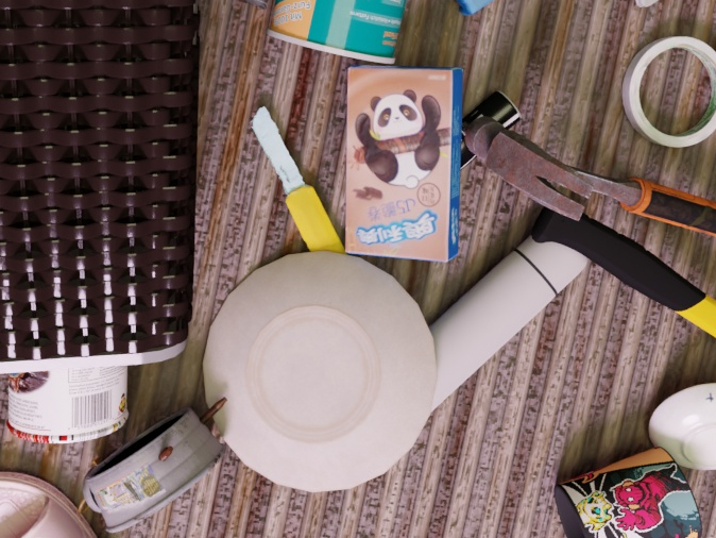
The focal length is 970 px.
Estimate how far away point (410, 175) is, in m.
0.756
